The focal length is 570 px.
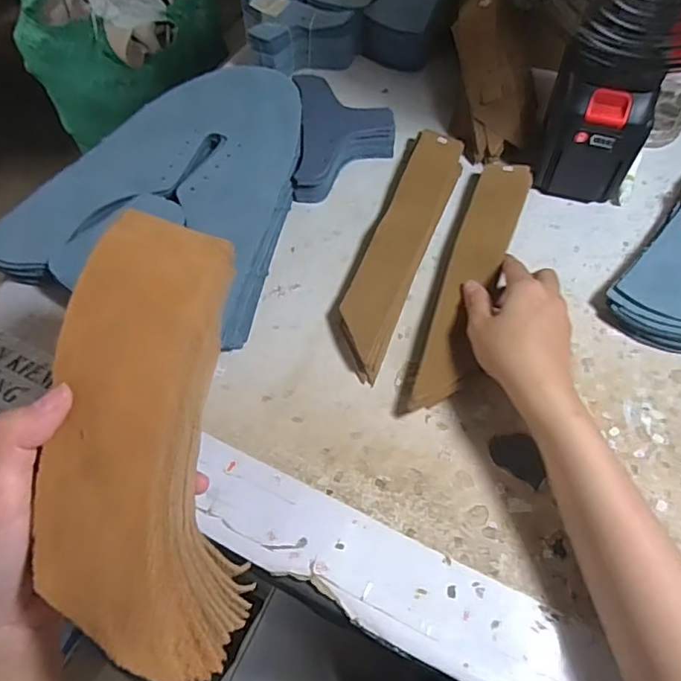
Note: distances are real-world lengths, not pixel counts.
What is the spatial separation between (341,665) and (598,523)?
0.957 feet

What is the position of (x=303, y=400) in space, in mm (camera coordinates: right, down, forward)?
(-27, 44, 413)

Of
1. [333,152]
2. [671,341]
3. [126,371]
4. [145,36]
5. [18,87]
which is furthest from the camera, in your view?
[18,87]

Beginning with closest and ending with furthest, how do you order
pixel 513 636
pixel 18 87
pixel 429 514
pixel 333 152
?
1. pixel 513 636
2. pixel 429 514
3. pixel 333 152
4. pixel 18 87

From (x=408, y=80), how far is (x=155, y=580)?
0.556m

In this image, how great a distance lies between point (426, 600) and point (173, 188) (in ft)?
1.228

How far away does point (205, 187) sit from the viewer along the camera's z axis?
1.609ft

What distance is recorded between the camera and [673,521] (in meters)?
0.367

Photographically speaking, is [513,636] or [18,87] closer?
[513,636]

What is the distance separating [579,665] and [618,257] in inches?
12.36

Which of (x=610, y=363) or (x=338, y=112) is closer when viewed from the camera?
(x=610, y=363)

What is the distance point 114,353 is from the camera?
0.768 ft

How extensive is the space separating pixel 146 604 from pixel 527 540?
244 mm

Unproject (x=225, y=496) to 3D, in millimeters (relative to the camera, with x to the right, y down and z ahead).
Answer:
(-76, 103, 378)

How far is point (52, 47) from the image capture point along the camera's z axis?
3.347 ft

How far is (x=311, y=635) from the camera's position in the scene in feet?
1.634

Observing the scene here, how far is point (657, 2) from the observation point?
0.393 m

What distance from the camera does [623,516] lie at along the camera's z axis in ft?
0.980

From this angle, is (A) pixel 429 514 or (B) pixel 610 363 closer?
(A) pixel 429 514

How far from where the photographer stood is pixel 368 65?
0.618 m

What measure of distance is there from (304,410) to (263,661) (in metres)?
0.263

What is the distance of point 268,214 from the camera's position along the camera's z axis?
47.3cm

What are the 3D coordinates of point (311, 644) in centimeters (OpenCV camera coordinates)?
(-2.5, 26.5, 49.5)
